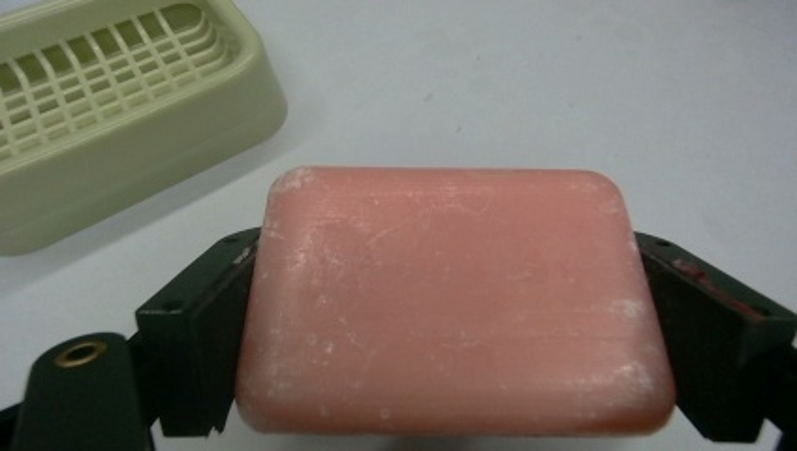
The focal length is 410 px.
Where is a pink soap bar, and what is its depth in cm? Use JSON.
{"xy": [452, 314], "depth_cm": 7.0}
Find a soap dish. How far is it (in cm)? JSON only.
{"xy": [187, 96], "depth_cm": 13.8}
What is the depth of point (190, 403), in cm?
6.4
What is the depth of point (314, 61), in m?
0.193
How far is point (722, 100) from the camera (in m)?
0.184
